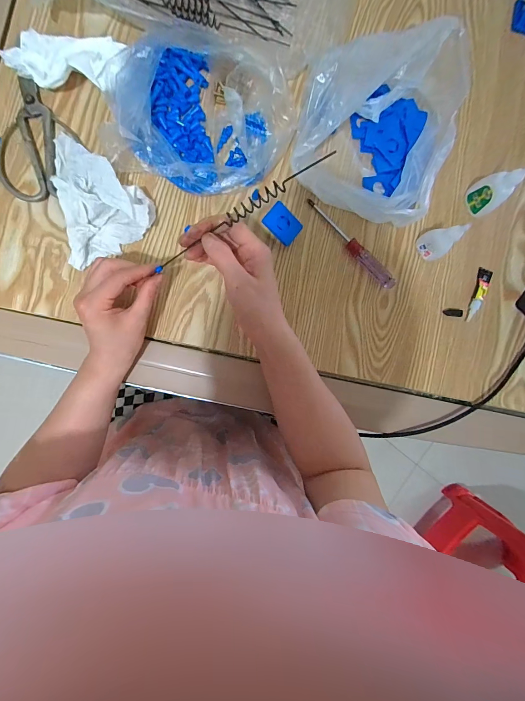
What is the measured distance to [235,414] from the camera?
55.8 cm

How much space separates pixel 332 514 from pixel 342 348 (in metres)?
0.192

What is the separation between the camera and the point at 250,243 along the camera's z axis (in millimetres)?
291

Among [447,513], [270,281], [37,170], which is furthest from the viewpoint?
[447,513]

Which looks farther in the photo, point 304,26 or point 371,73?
point 304,26

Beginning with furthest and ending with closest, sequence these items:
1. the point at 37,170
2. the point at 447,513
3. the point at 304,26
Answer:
the point at 447,513 > the point at 304,26 > the point at 37,170

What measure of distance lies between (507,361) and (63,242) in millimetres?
587

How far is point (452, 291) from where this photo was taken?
42.3 cm

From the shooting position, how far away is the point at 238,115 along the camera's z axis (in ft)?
1.204

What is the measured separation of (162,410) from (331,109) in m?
0.504

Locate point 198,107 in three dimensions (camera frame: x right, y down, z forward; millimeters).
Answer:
(-78, -298, 386)

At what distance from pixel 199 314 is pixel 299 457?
20.7 cm

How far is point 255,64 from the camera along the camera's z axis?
36.1 centimetres

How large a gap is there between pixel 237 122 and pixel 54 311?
306 millimetres

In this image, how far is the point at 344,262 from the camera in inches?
15.97

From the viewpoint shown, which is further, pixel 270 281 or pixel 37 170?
pixel 37 170

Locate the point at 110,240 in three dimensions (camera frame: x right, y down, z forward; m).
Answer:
(-0.179, -0.129, 0.369)

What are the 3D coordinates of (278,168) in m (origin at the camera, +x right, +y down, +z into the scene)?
(0.021, -0.232, 0.402)

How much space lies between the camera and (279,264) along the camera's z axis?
0.398 metres

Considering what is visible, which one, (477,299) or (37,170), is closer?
(37,170)

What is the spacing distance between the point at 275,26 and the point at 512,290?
1.537ft

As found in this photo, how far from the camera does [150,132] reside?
0.363m

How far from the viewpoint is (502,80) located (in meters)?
0.439
